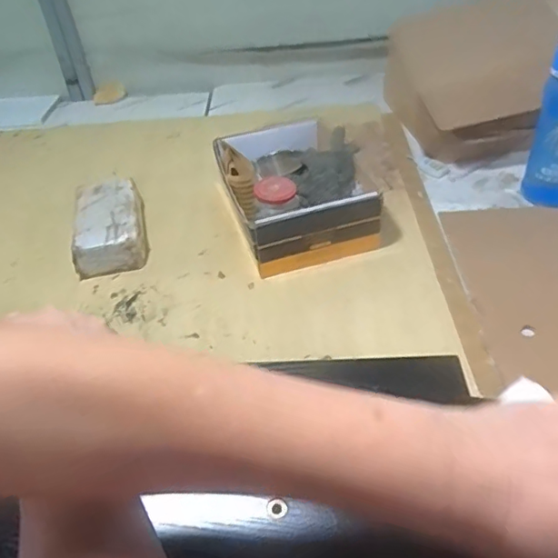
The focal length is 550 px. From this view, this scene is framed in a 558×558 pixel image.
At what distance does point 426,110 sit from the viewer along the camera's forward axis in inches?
39.28

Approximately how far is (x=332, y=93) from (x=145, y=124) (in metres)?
0.559

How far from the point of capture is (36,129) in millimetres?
1479

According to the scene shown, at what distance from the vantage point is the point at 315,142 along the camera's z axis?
3.549 feet

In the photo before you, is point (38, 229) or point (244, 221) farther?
point (38, 229)

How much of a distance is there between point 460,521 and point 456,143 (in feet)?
3.151

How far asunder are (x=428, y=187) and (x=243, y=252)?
398 millimetres

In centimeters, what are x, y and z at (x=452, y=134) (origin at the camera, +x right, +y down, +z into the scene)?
(32.8, -27.3, 104.3)

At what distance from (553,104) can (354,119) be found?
48.4 centimetres

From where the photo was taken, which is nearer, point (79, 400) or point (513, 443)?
point (79, 400)

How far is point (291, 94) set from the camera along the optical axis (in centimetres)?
161.2

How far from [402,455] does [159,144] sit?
1.217 meters

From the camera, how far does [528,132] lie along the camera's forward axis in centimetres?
104.3

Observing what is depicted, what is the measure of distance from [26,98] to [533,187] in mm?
1567

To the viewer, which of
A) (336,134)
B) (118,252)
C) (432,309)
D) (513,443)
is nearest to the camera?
(513,443)

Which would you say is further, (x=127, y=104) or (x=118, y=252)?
(x=127, y=104)

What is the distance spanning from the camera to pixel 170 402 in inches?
8.49

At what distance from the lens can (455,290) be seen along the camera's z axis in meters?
0.841

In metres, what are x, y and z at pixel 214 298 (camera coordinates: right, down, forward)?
(-0.102, 0.031, 0.877)

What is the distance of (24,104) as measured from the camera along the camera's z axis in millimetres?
1795

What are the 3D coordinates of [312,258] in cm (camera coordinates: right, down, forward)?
(5.4, -3.3, 88.8)

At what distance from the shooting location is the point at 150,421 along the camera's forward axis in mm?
212

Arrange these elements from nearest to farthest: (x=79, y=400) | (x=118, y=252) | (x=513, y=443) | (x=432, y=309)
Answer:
1. (x=79, y=400)
2. (x=513, y=443)
3. (x=432, y=309)
4. (x=118, y=252)
